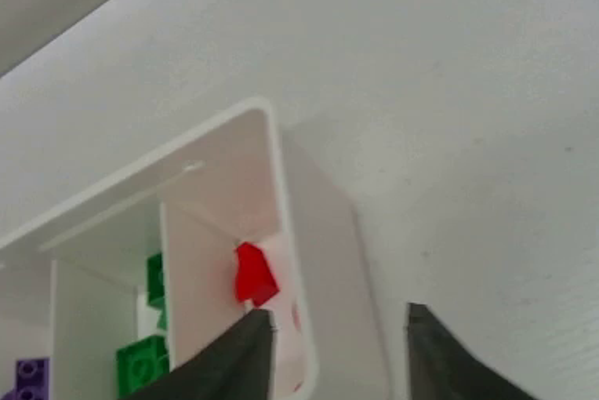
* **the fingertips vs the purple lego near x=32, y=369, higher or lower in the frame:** higher
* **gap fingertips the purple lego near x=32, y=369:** 29.1 cm
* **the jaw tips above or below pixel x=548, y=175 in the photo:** below
